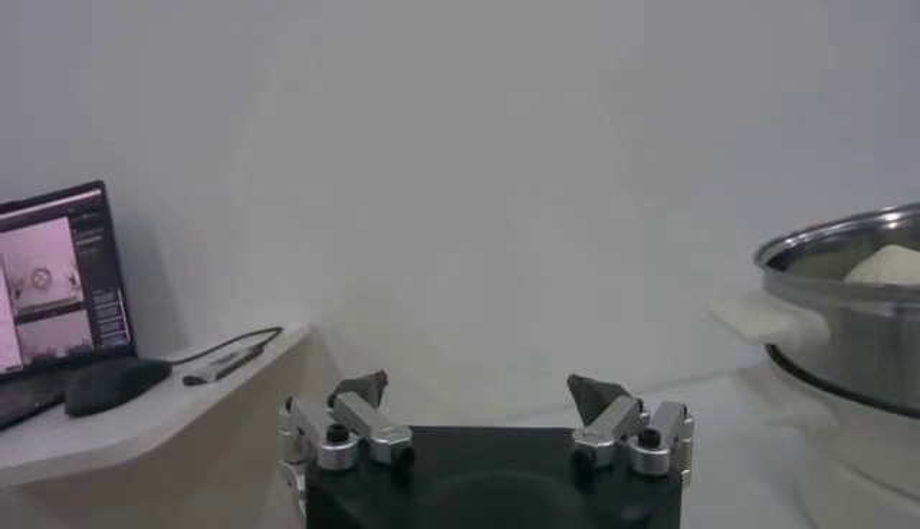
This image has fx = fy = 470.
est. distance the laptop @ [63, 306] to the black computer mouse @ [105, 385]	28.6 centimetres
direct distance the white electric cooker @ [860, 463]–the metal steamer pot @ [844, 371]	6.5 centimetres
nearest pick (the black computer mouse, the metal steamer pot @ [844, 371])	the metal steamer pot
